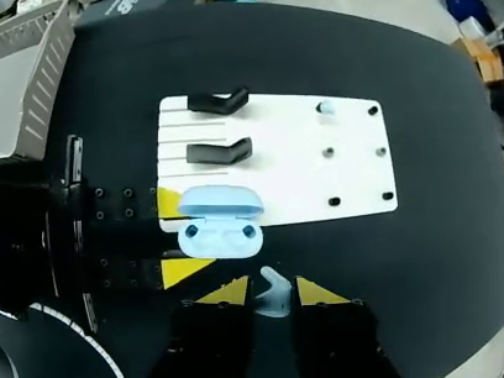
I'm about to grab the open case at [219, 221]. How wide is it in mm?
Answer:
39 millimetres
